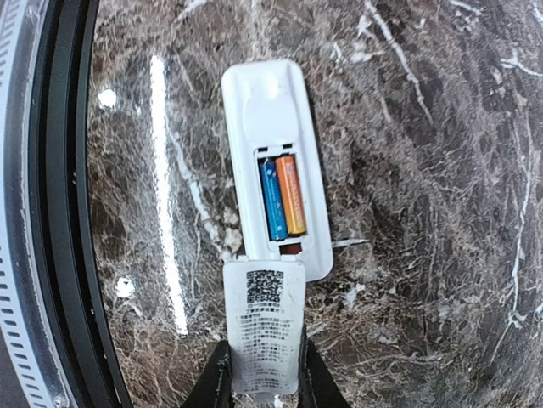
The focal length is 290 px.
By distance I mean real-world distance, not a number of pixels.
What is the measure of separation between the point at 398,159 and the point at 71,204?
225 millimetres

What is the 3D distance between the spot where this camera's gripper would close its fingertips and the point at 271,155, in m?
0.100

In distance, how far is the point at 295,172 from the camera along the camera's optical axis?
0.157 meters

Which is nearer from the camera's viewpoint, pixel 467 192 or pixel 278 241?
pixel 278 241

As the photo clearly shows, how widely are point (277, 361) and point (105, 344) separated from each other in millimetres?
157

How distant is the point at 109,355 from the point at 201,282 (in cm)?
9.8

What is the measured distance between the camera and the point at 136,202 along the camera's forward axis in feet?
0.570

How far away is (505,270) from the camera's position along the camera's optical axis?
0.590 feet

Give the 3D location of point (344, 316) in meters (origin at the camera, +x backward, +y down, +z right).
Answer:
(-0.177, 0.074, 0.053)

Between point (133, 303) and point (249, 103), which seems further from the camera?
point (133, 303)

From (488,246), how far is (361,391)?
14.8cm

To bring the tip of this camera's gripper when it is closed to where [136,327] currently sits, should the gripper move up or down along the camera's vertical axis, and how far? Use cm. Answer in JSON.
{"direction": "down", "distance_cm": 3.2}

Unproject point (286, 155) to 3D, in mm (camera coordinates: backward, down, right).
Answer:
(-157, -27, 12)

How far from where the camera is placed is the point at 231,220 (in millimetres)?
175

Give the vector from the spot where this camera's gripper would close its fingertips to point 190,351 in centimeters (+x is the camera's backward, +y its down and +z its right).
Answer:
(-8.2, 4.7, -5.0)

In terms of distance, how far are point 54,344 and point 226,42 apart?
261 mm

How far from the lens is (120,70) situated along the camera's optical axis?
0.172 m

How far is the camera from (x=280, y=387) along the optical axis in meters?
0.088

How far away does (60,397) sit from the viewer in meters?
0.171

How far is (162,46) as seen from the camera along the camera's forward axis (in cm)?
17.3

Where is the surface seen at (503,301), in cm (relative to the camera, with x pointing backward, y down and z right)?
(-18.0, 8.2, 20.5)

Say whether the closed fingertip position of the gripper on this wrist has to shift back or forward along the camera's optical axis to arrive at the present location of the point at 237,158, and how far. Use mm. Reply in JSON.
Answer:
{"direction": "forward", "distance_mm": 63}

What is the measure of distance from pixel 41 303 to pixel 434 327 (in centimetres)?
30.2

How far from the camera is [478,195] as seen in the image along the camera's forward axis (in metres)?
0.178
